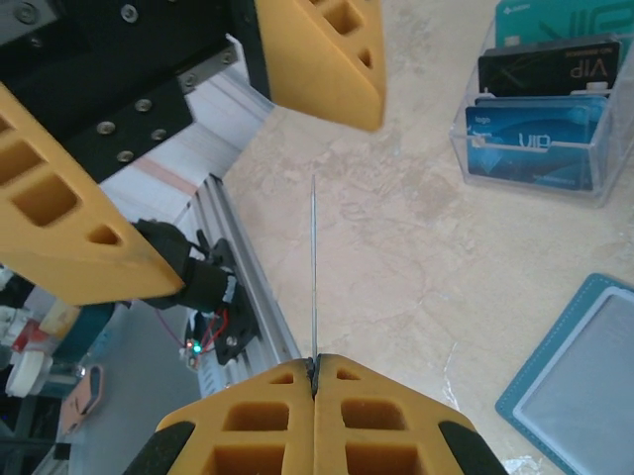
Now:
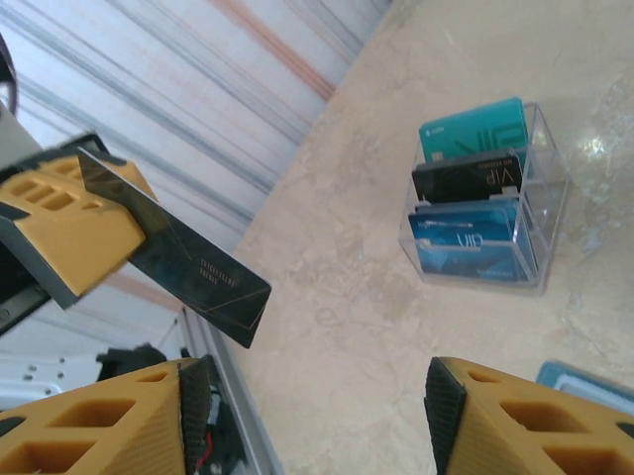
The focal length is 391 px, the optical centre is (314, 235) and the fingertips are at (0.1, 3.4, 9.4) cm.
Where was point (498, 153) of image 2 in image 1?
[595, 39]
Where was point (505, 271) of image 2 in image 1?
[567, 178]
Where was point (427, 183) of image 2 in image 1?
[495, 72]
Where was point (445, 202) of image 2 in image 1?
[512, 95]
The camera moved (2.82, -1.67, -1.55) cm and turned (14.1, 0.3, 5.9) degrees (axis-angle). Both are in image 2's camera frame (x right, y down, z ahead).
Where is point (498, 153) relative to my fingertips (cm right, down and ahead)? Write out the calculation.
Same point in image 1: (595, 39)
Lens distortion: small
Without the rotation = (595, 39) rotated by (-14.1, -0.3, -5.9) degrees = (552, 124)
Parallax in x = 552 − 498 = 54 px
Pixels from centre = 552 − 314 = 238 px
Depth = (focal length × move right − pixels from centre × move ahead) / parallax = (391 × 2.82 − 238 × (-1.55)) / 54 = (1102.62 − (-368.9)) / 54 = 1471.52 / 54 = 27.3 cm
Right of the camera = (x − centre x) × depth / focal length = (498 − 314) × 27.3 / 391 = 12.8 cm
Down from the camera = (y − centre y) × depth / focal length = (153 − 235) × 27.3 / 391 = -5.7 cm
Offset = (right, down, depth) − fingertips = (12.8, -5.7, 27.3) − (0.1, 3.4, 9.4) = (12.7, -9.1, 17.9) cm
Is that point where the fingertips would close? no
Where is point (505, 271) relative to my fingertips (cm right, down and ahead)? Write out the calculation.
Same point in image 1: (567, 178)
Lens distortion: small
Without the rotation = (567, 178) rotated by (-14.1, -0.3, -5.9) degrees = (559, 249)
Parallax in x = 559 − 505 = 54 px
Pixels from centre = 559 − 314 = 245 px
Depth = (focal length × move right − pixels from centre × move ahead) / parallax = (391 × 2.82 − 245 × (-1.55)) / 54 = (1102.62 − (-379.75)) / 54 = 1482.37 / 54 = 27.5 cm
Right of the camera = (x − centre x) × depth / focal length = (505 − 314) × 27.5 / 391 = 13.4 cm
Down from the camera = (y − centre y) × depth / focal length = (271 − 235) × 27.5 / 391 = 2.5 cm
Offset = (right, down, depth) − fingertips = (13.4, 2.5, 27.5) − (0.1, 3.4, 9.4) = (13.3, -0.9, 18.1) cm
Is that point where the fingertips would close? no
